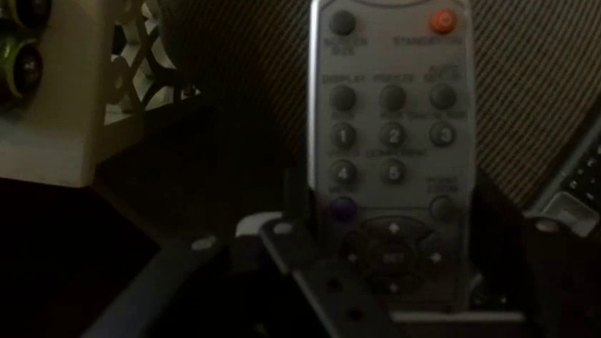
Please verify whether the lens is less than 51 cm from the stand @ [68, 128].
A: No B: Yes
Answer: B
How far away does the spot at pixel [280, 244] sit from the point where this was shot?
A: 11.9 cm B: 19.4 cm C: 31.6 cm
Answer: A
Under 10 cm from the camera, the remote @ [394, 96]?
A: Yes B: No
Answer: B
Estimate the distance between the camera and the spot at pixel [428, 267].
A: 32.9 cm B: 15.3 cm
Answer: B
